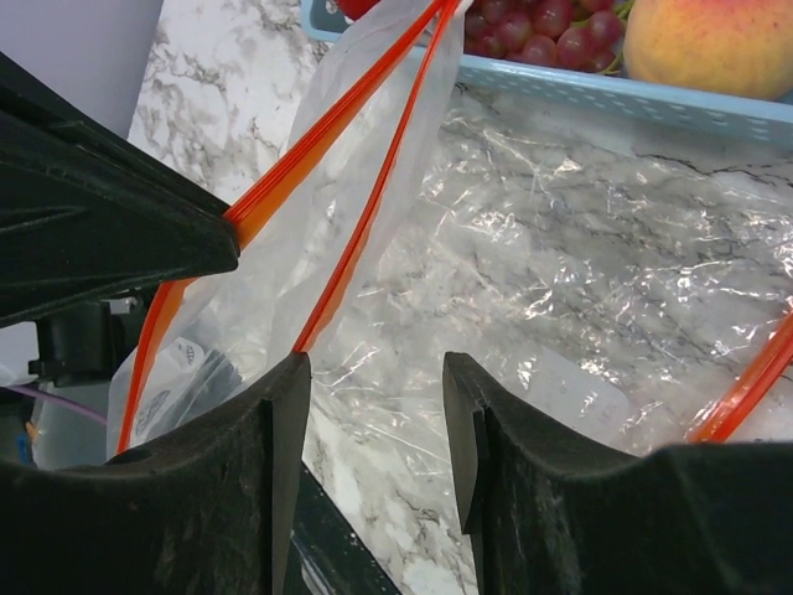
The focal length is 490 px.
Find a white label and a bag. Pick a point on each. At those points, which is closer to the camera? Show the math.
White label: at (579, 399), depth ≈ 28.1 cm
Bag: at (353, 164), depth ≈ 38.7 cm
Comparison: 28.1 < 38.7
Closer to the camera: white label
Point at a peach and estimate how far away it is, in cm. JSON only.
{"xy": [720, 46], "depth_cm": 17.8}
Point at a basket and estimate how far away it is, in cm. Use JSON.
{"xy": [741, 118], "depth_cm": 17.7}
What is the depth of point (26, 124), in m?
0.103
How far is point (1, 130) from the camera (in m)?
0.098
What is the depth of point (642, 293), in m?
0.259
